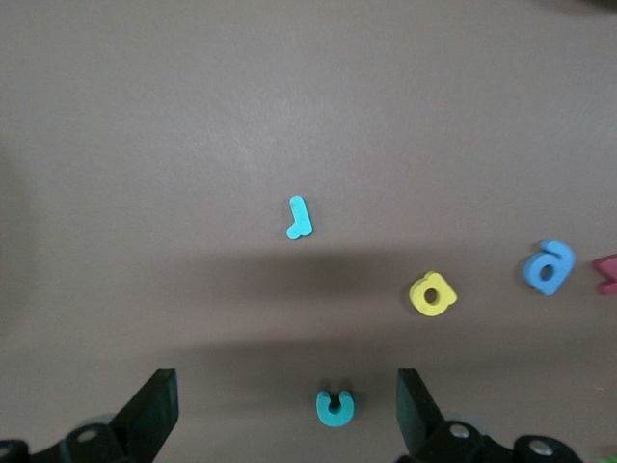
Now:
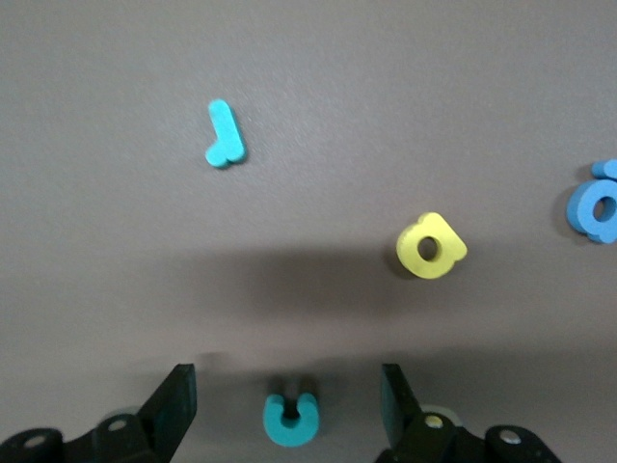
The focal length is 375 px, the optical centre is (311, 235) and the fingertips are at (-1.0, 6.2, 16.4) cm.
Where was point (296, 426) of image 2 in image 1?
[338, 413]
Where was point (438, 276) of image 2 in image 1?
[436, 314]
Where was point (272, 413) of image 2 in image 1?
[322, 403]
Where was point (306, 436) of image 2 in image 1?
[344, 420]
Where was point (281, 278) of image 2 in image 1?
[332, 312]
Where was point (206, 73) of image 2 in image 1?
[289, 178]
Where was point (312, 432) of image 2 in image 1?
[349, 417]
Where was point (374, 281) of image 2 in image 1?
[393, 315]
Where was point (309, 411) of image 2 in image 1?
[347, 402]
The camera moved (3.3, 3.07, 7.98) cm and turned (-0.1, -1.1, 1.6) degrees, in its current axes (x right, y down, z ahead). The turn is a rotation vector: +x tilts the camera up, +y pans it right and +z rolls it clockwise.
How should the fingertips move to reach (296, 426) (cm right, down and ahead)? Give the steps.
Same point in image 1: (338, 413)
Lens distortion: small
With the camera's turn undone = (338, 413) rotated by (0.1, 1.1, -1.6) degrees = (350, 412)
Disparity in x = 350 − 296 = 54 px
Pixels from centre = 350 − 311 = 39 px
Depth = (focal length × move right − pixels from centre × move ahead) ÷ disparity = (375 × 3.3 − 39 × 7.98) ÷ 54 = (1237.5 − 311.22) ÷ 54 = 926.28 ÷ 54 = 17.2 cm
Right of the camera = (x − centre x) × depth ÷ focal length = (296 − 311) × 17.2 ÷ 375 = -0.7 cm
Down from the camera = (y − centre y) × depth ÷ focal length = (426 − 235) × 17.2 ÷ 375 = 8.8 cm
From the fingertips = (right, down, depth) − fingertips = (-0.7, 8.8, 17.2) − (-1.0, 6.2, 16.4) = (0.3, 2.6, 0.8) cm
Would the fingertips close on that exact spot? no
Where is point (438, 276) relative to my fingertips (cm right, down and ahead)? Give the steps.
Same point in image 1: (436, 314)
Lens distortion: small
With the camera's turn undone = (436, 314) rotated by (0.1, 1.1, -1.6) degrees = (446, 310)
Disparity in y = 310 − 276 = 34 px
Pixels from centre = 310 − 235 = 75 px
Depth = (focal length × move down − pixels from centre × move ahead) ÷ disparity = (375 × 3.07 − 75 × 7.98) ÷ 34 = (1151.25 − 598.5) ÷ 34 = 552.75 ÷ 34 = 16.3 cm
Right of the camera = (x − centre x) × depth ÷ focal length = (438 − 311) × 16.3 ÷ 375 = 5.5 cm
Down from the camera = (y − centre y) × depth ÷ focal length = (276 − 235) × 16.3 ÷ 375 = 1.8 cm
From the fingertips = (right, down, depth) − fingertips = (5.5, 1.8, 16.3) − (-1.0, 6.2, 16.4) = (6.5, -4.4, -0.1) cm
Would the fingertips close on that exact spot? no
